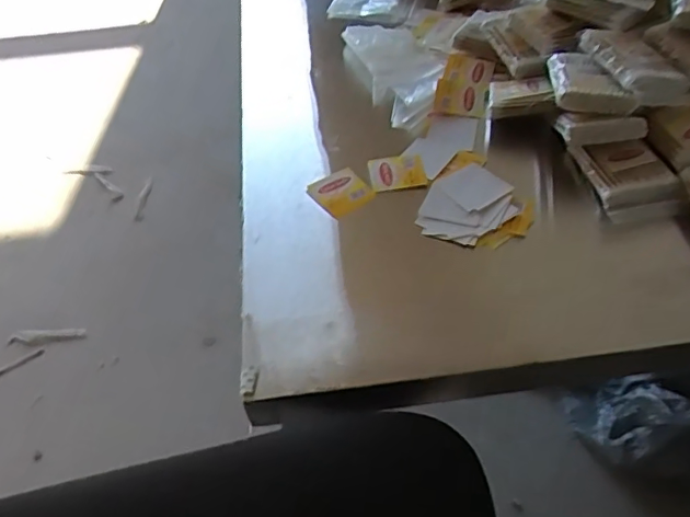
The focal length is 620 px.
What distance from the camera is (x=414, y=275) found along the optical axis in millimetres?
419

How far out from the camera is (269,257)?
1.462 feet

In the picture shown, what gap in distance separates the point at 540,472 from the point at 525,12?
1.813 feet

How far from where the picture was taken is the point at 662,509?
74.7 cm

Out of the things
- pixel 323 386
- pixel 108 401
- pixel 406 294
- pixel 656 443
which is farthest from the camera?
pixel 108 401

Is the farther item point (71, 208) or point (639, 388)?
point (71, 208)

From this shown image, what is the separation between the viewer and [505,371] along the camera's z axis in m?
0.370

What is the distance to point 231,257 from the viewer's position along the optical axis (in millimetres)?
1050

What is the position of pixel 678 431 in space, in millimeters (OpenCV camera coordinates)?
(414, 214, 764)

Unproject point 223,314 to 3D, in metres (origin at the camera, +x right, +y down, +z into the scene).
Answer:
(-0.193, 0.090, 0.984)

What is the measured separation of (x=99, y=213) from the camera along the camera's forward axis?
1207 millimetres

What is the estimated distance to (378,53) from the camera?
61.3 centimetres

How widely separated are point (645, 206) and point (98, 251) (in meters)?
0.963

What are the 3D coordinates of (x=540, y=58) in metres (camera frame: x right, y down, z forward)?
(0.170, -0.173, 0.534)

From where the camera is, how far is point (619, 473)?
2.541 ft

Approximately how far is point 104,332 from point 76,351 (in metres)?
0.050

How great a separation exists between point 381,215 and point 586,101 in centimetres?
17.5

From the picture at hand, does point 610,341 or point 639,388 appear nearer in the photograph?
point 610,341

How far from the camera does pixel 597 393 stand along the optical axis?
2.793 feet

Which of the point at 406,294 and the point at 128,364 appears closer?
the point at 406,294

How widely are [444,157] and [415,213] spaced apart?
0.240 feet

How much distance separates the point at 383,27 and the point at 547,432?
54.5 centimetres

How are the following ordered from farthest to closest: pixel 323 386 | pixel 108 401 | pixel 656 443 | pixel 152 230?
pixel 152 230, pixel 108 401, pixel 656 443, pixel 323 386
